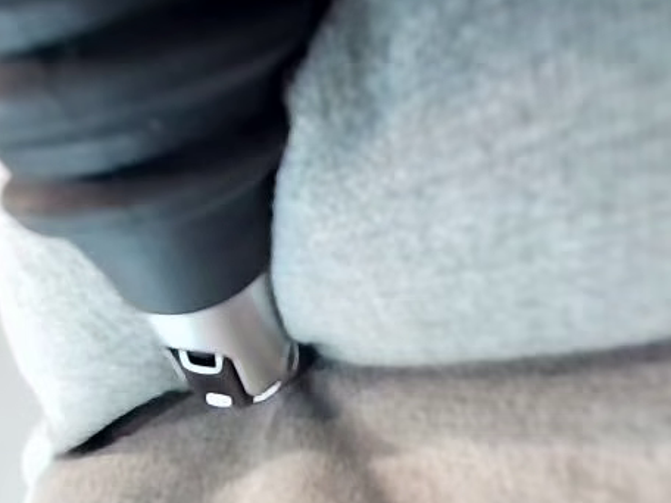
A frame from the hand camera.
**Question:** How far does the grey fabric @ 537,140 lie from the point of view of this shot? Round it.
**Answer:** 0.06 metres

**Question:** How far does the surface at 237,36 lie from the point of view of this shot? Round it.
**Answer:** 0.06 metres

**Question:** How far does the surface at 627,337 lie from the point of view of this shot? Round it.
**Answer:** 0.07 metres

**Question:** How far does the surface at 121,56 lie from the point of view of this shot? Round it.
**Answer:** 0.06 metres

**Question:** How far does the surface at 604,324 lie from the point of view of this shot? Round it.
**Answer:** 0.07 metres

**Question:** How far does the surface at 430,181 lie from the point of view of this shot? Round it.
**Answer:** 0.07 metres

